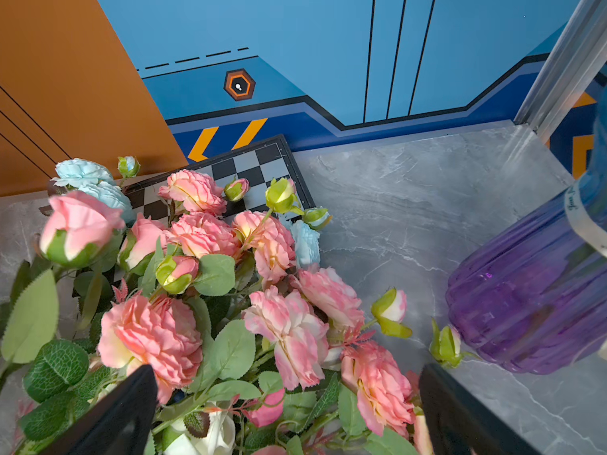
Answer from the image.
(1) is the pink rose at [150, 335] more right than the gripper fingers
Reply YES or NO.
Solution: NO
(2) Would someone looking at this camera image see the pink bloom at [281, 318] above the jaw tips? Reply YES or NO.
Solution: YES
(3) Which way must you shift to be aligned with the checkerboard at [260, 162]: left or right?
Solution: Left
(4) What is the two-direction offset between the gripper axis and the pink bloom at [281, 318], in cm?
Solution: 0.6 cm left, 5.2 cm down
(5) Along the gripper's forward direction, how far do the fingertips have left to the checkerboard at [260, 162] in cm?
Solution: 33.9 cm
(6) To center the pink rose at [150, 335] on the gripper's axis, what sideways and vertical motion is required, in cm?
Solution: 9.2 cm left, 5.3 cm down
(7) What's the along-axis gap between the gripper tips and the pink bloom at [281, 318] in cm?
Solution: 8.0 cm
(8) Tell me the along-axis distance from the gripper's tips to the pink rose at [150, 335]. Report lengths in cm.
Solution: 6.6 cm
